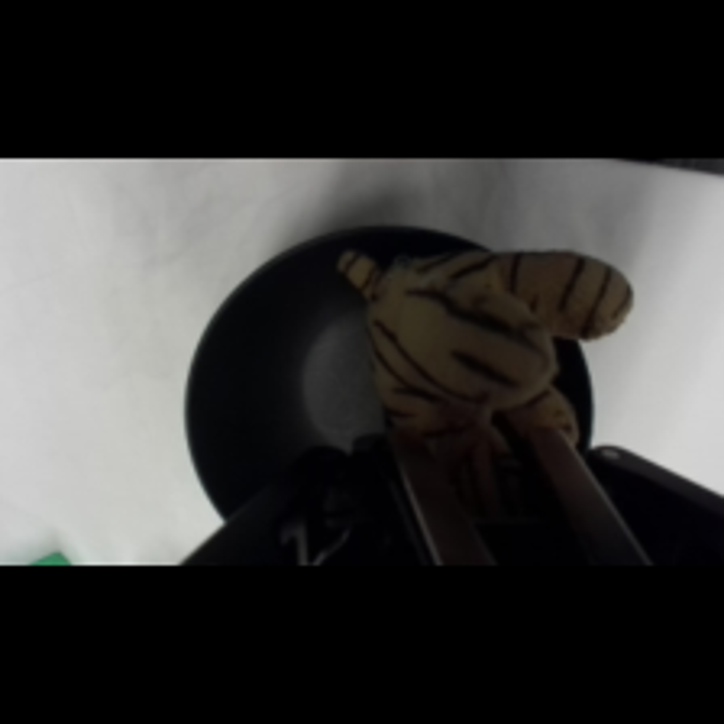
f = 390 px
Between pixel [680, 379] and pixel [247, 357], the one that lies farther from the camera is pixel [680, 379].
Between pixel [127, 457] and pixel [644, 324], the one that lies farther from the camera is pixel [127, 457].
Between pixel [599, 344] and pixel [625, 470], the one that lies farther from the camera is pixel [599, 344].
Looking through the camera, pixel [75, 395] is about 0.23 m away.
